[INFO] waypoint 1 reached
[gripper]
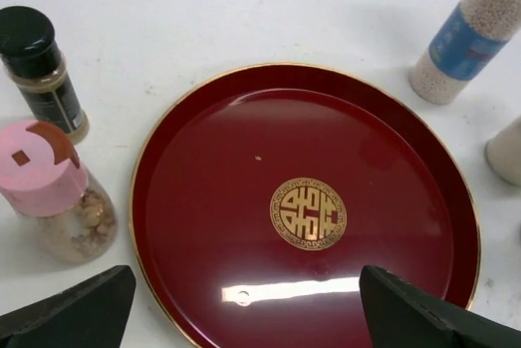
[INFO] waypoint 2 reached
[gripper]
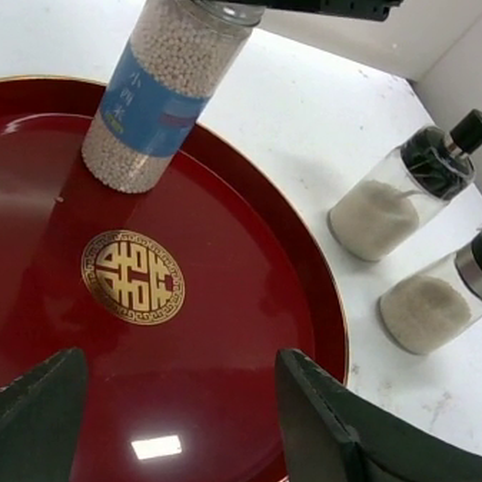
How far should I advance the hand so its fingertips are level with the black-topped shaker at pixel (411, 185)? roughly 261 mm
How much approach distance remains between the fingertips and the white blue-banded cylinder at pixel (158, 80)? roughly 213 mm
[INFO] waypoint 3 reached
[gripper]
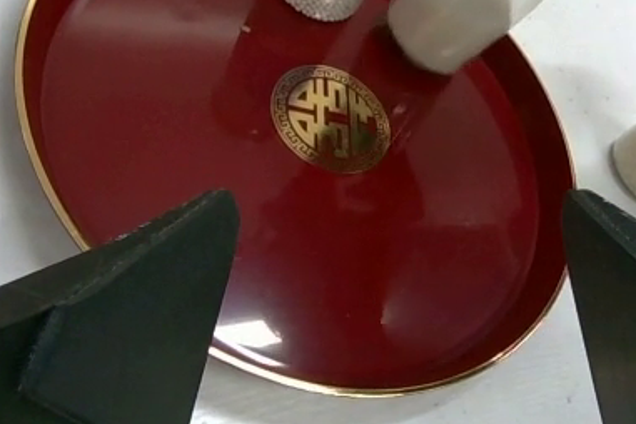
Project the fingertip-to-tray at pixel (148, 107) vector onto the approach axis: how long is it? roughly 119 mm
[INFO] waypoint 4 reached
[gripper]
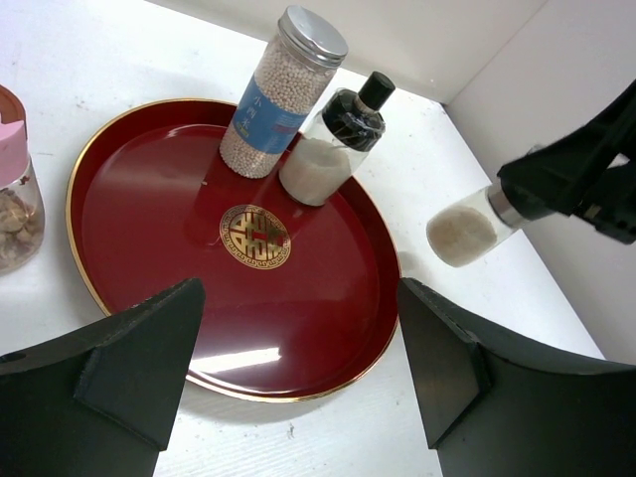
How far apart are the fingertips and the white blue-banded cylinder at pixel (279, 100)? roughly 219 mm
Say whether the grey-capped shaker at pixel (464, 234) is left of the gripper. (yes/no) no
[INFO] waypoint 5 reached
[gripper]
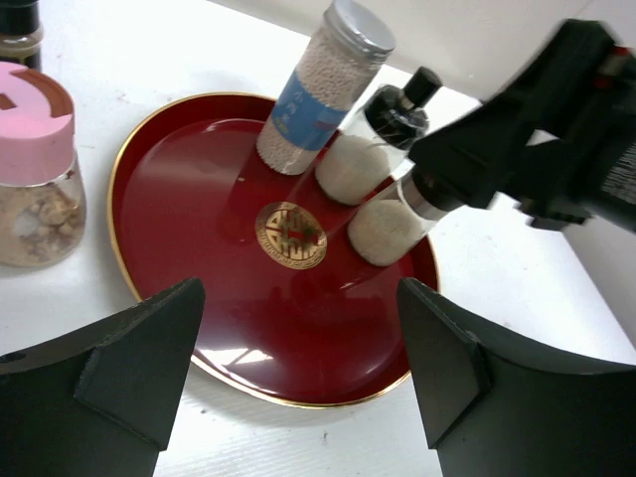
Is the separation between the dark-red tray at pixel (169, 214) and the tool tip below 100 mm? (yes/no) no
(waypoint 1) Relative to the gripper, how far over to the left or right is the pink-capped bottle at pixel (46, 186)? 111 mm to the left
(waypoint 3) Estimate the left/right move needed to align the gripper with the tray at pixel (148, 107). 121 mm to the left
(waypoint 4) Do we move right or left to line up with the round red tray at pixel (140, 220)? left
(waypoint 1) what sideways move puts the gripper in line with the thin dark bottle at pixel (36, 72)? 145 mm to the left
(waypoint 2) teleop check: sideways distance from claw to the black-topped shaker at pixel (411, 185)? 172 mm to the right
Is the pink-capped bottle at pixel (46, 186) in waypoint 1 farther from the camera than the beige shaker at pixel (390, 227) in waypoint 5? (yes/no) no
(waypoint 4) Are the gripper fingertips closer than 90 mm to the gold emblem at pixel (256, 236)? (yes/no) no
